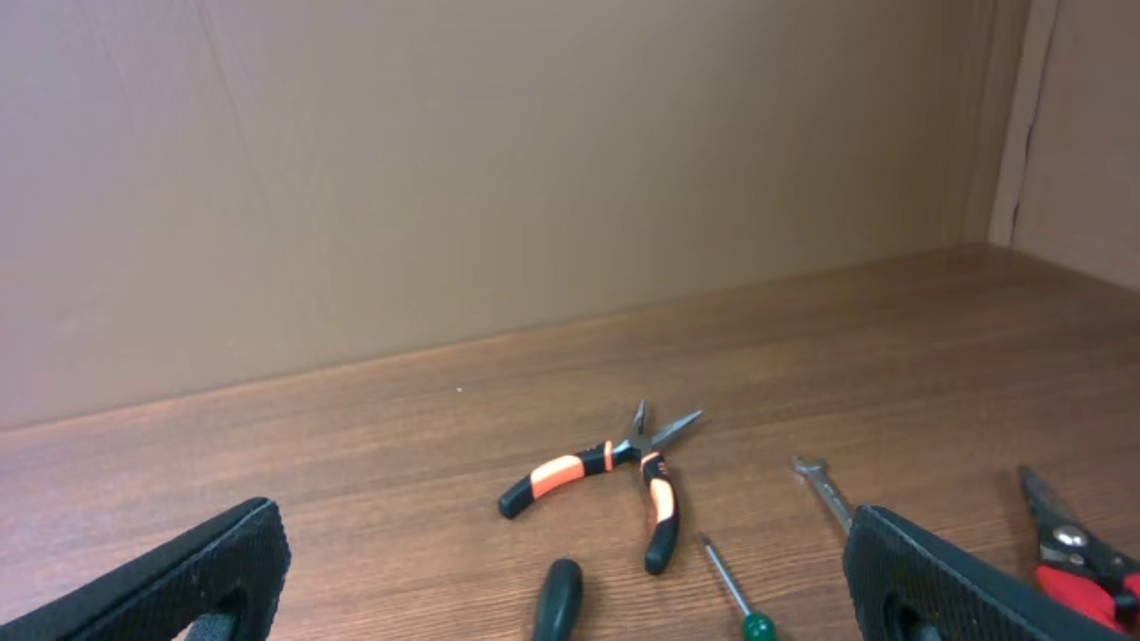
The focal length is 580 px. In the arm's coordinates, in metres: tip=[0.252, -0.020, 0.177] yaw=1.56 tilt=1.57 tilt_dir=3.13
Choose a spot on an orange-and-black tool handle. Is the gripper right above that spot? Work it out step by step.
Orange-and-black tool handle: at (654, 474)
Where the gripper would land: below the picture
Offset right in the picture ≈ 0.029 m
Offset up in the picture ≈ 0.223 m
Picture right, in the arm's axes = (cos(yaw), sin(yaw)) = (cos(1.56), sin(1.56)) = (0.011, 1.000)
Picture up, in the arm's axes = (-sin(yaw), cos(yaw)) = (-1.000, 0.011)
Move = offset right · picture right + offset up · picture up = 0.029 · (0.011, 1.000) + 0.223 · (-1.000, 0.011) = (-0.223, 0.031) m
Goal = tip + move = (0.252, -0.020) + (-0.223, 0.031) = (0.029, 0.011) m
Distance to move = √((-0.223)² + 0.031²) = 0.225 m
Lined up (within 0.02 m)? 0.225 ≥ 0.02, so no
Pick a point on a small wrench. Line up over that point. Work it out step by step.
Small wrench: at (809, 469)
Where the gripper would land: below the picture
Offset right in the picture ≈ 0.128 m
Offset up in the picture ≈ 0.225 m
Picture right, in the arm's axes = (cos(yaw), sin(yaw)) = (cos(1.56), sin(1.56)) = (0.011, 1.000)
Picture up, in the arm's axes = (-sin(yaw), cos(yaw)) = (-1.000, 0.011)
Move = offset right · picture right + offset up · picture up = 0.128 · (0.011, 1.000) + 0.225 · (-1.000, 0.011) = (-0.224, 0.130) m
Goal = tip + move = (0.252, -0.020) + (-0.224, 0.130) = (0.028, 0.110) m
Distance to move = √((-0.224)² + 0.130²) = 0.259 m
Lined up before the move (within 0.02 m)? 0.259 ≥ 0.02, so no
